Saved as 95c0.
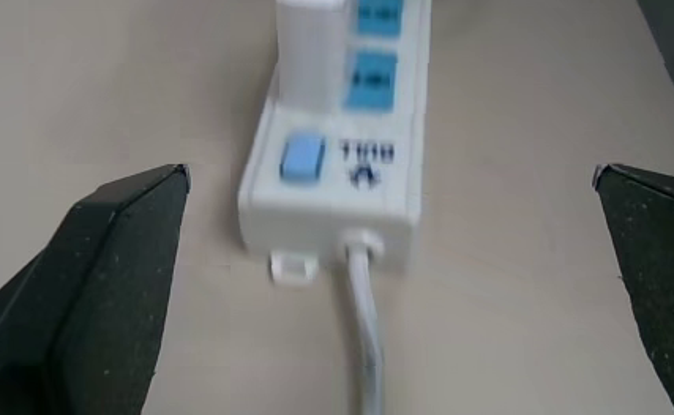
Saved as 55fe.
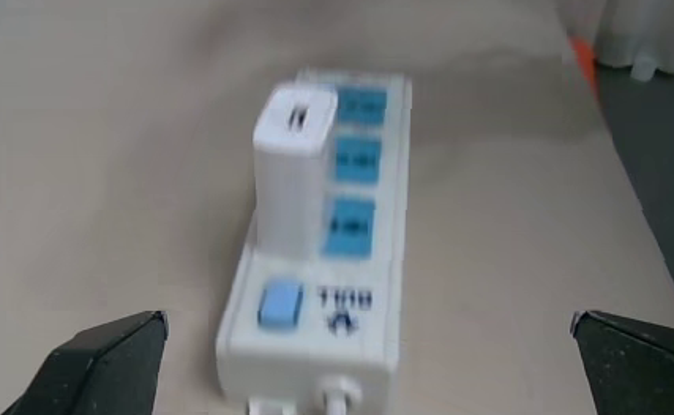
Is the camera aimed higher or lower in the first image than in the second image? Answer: Lower.
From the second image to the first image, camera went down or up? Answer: Down.
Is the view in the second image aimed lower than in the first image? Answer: No.
